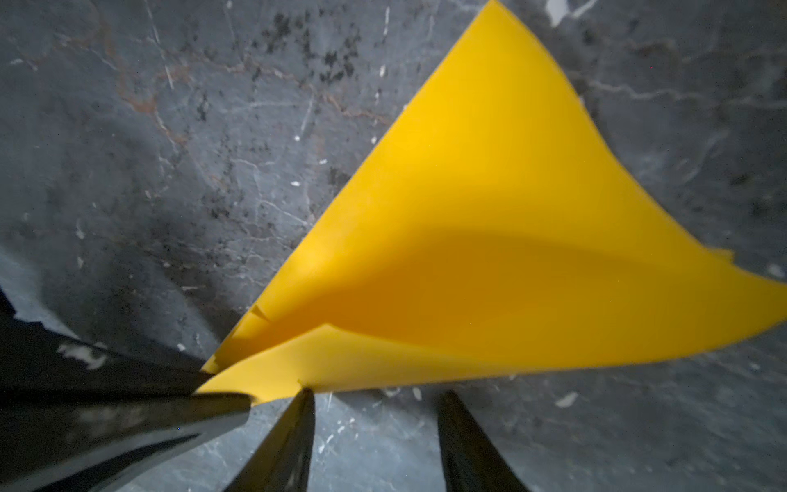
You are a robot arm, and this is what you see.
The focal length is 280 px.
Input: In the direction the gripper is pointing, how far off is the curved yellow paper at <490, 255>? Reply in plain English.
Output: Roughly 9 mm ahead of the tips.
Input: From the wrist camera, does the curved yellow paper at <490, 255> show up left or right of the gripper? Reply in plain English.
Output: My answer: right.
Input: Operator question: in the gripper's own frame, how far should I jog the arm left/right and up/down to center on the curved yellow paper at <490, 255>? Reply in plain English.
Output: Shift 35 mm to the right and 49 mm up.
